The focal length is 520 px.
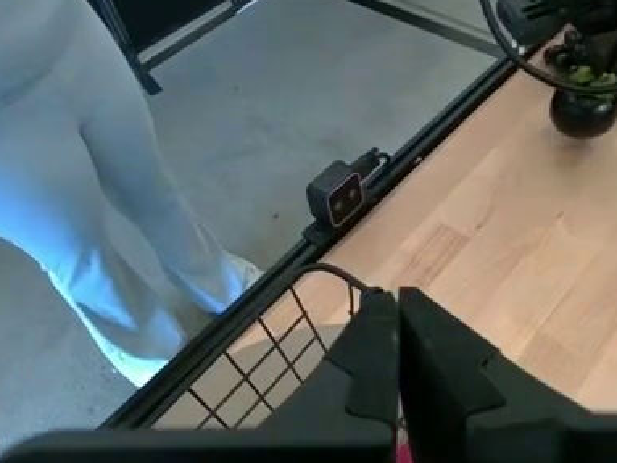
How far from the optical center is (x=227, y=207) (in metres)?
1.71

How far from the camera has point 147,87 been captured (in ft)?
7.07

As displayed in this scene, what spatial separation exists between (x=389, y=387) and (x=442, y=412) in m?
0.01

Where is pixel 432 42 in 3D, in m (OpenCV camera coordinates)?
(0.511, -0.777, 2.096)

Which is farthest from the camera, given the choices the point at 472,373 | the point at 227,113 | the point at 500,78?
the point at 227,113

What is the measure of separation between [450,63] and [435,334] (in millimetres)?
2090

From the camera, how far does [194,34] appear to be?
2362 mm

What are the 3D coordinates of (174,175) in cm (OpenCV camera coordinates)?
(-46.5, -19.8, 184.5)

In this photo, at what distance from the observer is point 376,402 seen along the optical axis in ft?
0.20

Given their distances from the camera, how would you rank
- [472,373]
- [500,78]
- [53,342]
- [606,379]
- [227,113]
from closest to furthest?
[472,373]
[606,379]
[500,78]
[53,342]
[227,113]

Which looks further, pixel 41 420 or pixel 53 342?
pixel 53 342

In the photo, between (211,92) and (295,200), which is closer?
(295,200)

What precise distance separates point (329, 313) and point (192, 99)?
5.956ft

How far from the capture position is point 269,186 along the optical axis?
1.74m

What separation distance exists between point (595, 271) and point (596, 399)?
4.56 inches

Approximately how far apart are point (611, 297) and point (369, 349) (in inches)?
16.67

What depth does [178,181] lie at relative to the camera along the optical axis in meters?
1.82

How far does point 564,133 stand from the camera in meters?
0.53

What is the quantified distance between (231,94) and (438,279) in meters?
1.78

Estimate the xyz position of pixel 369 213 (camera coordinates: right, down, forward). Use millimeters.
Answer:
(62, -18, 518)

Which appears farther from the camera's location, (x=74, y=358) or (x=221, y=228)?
(x=221, y=228)

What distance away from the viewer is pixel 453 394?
6.5 cm

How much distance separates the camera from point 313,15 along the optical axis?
2365 mm
